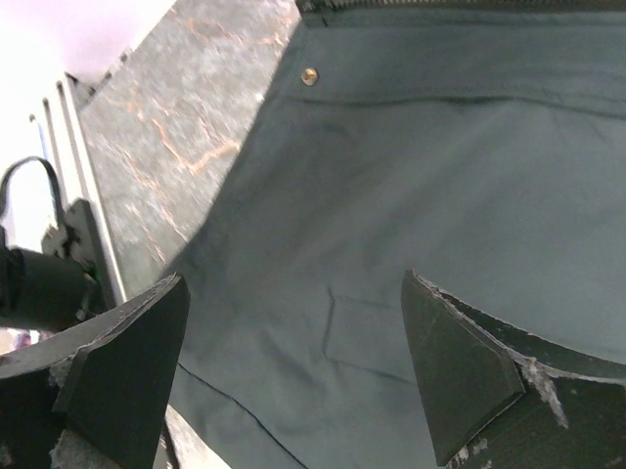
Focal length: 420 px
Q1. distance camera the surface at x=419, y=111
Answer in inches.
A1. about 9.5 inches

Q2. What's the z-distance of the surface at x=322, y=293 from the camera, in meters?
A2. about 0.237 meters

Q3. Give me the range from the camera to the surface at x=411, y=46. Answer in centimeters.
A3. about 25.9 centimeters

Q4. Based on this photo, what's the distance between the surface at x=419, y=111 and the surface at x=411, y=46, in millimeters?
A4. about 49 millimeters

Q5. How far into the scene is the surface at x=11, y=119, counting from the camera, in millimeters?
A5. about 530 millimeters

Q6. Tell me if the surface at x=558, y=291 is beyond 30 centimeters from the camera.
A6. no

